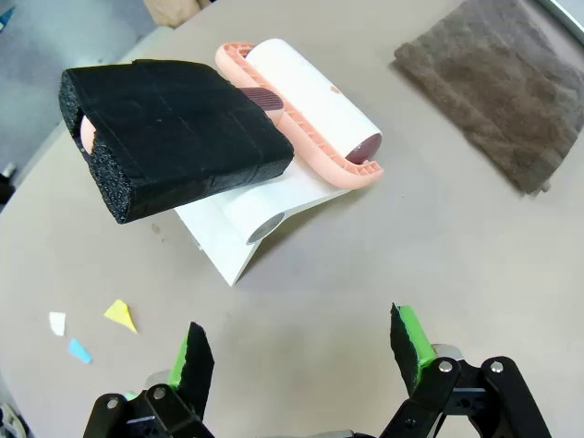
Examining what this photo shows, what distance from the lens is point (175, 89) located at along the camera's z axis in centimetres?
13.1

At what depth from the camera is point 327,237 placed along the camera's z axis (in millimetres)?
236

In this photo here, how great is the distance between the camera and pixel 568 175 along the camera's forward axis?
21.7 centimetres

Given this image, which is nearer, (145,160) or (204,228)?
(145,160)

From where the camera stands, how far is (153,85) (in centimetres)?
12.4

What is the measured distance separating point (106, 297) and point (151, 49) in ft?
0.789

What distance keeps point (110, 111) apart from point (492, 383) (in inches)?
6.15

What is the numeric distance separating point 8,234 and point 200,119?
32.8 centimetres

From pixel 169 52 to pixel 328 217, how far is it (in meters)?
0.221

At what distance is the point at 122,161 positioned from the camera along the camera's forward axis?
3.75 inches

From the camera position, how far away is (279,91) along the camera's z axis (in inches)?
7.59

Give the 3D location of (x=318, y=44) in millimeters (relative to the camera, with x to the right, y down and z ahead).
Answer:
(22, -151, 261)

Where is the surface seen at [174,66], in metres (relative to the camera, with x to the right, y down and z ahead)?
(-0.056, -0.073, 0.141)

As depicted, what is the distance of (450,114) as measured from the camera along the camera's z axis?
0.234m

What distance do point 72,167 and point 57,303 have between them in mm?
133

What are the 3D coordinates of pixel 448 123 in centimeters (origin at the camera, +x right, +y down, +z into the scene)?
(12.3, -7.7, 23.7)

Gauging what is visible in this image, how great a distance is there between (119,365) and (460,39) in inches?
16.09

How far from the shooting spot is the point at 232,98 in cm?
14.9

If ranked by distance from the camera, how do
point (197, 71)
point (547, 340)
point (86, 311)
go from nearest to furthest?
point (197, 71) < point (547, 340) < point (86, 311)

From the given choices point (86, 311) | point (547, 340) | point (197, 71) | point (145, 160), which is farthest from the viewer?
point (86, 311)

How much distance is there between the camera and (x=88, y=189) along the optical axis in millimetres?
271

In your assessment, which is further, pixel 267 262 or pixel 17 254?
pixel 17 254

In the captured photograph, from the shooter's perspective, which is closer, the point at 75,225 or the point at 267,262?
the point at 267,262
